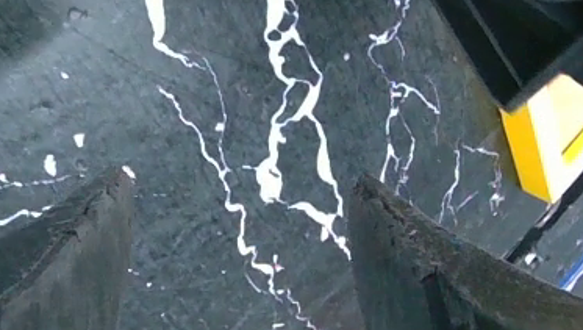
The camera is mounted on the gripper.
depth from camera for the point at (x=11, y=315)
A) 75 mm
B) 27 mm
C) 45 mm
A) 75 mm
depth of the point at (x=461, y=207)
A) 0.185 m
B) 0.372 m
B) 0.372 m
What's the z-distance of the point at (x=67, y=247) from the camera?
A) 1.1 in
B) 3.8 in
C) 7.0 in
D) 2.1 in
B) 3.8 in
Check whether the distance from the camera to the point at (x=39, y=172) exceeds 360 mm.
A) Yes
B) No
B) No
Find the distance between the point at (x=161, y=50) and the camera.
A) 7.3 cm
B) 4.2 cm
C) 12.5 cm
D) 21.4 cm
D) 21.4 cm
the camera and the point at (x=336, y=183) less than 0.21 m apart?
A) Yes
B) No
B) No
